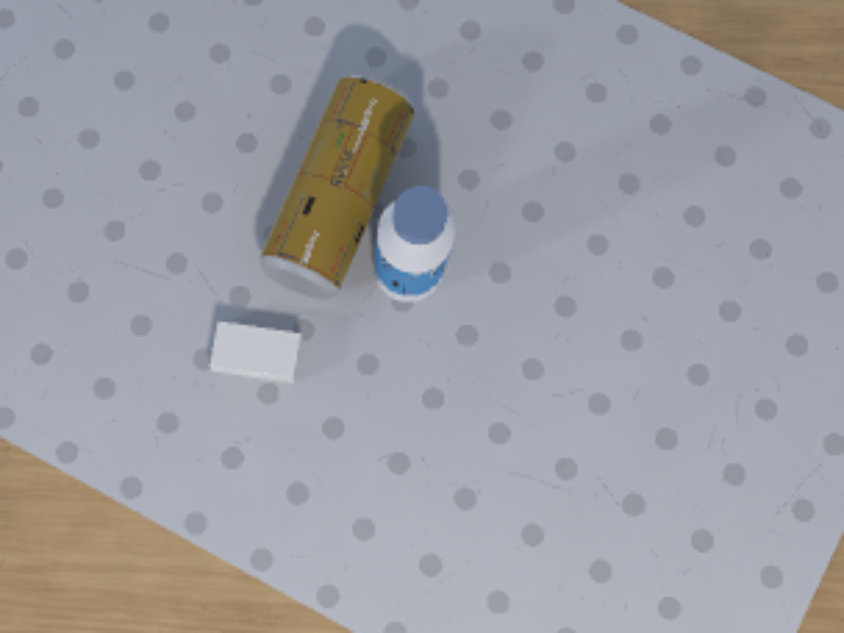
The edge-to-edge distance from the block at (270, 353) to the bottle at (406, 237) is 6.0 cm.
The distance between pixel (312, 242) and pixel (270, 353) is 7.5 cm.
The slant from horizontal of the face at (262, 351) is 0 deg.
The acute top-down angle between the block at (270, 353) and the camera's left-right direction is 8 deg.
